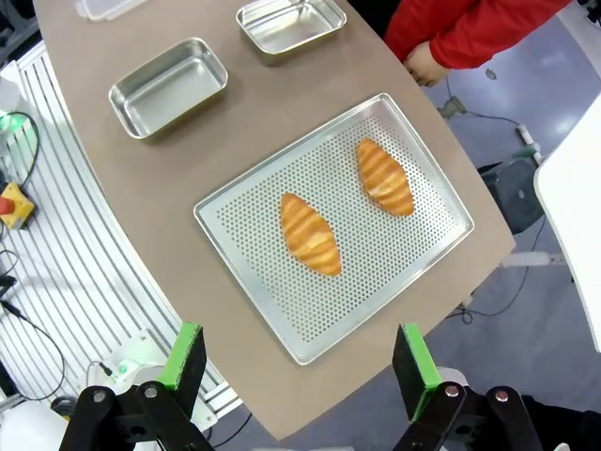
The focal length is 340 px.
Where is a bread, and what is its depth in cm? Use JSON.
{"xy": [307, 232], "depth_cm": 49.7}
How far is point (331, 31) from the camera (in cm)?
53.4
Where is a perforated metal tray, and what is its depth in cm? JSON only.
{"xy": [312, 309], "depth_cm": 53.5}
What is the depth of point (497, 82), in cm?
171.9
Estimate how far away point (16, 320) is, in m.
0.569
